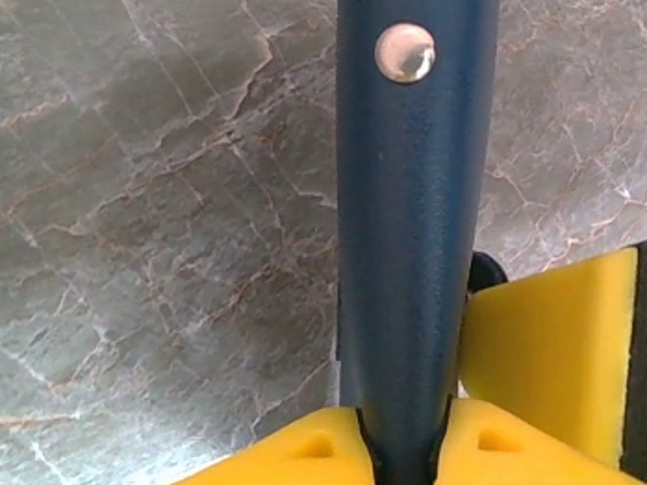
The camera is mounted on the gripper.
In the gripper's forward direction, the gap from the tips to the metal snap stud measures 1 centimetre.
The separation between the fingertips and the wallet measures 3 centimetres.
